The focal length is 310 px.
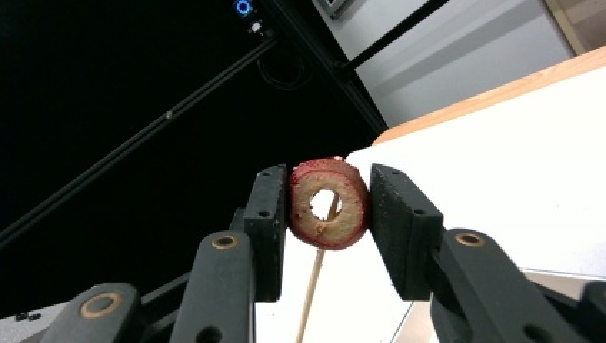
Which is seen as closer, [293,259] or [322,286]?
[322,286]

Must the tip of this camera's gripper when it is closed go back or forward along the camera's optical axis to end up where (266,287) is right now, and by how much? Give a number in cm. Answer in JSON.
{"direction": "back", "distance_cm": 3.6}

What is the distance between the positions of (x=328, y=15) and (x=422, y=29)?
549mm

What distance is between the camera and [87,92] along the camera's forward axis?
114.2 centimetres

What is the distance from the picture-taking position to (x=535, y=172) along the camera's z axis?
0.766ft

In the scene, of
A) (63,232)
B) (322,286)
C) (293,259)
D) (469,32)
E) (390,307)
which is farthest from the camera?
(469,32)

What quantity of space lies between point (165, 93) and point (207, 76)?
0.200m

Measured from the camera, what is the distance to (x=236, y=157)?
1.398m

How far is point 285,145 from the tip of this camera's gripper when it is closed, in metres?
1.408

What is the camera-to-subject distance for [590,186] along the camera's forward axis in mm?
192

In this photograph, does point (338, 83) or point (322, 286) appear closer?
point (322, 286)

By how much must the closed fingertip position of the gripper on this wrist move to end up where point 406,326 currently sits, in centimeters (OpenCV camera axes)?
(5.4, 8.4, 7.2)

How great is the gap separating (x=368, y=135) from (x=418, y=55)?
0.470 metres

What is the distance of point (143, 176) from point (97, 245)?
0.294 m

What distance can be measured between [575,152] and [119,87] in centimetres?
135.9

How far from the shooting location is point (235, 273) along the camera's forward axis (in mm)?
60

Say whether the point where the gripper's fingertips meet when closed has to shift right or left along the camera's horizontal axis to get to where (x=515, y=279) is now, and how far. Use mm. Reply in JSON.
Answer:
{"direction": "right", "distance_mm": 29}

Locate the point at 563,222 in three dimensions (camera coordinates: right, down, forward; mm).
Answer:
(159, 30, 186)

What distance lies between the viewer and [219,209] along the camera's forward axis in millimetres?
1339

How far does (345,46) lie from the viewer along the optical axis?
6.004 feet

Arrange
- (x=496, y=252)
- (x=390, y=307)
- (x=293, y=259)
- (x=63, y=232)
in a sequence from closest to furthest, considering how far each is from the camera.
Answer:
(x=496, y=252) → (x=390, y=307) → (x=293, y=259) → (x=63, y=232)

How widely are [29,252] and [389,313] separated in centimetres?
128.5

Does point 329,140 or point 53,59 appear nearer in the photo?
point 53,59

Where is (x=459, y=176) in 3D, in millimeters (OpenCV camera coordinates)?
(152, 4, 298)

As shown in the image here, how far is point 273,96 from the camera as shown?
151.0cm

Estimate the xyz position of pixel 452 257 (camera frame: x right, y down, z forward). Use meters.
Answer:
(0.031, 0.018, 0.063)

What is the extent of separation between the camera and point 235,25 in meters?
1.443
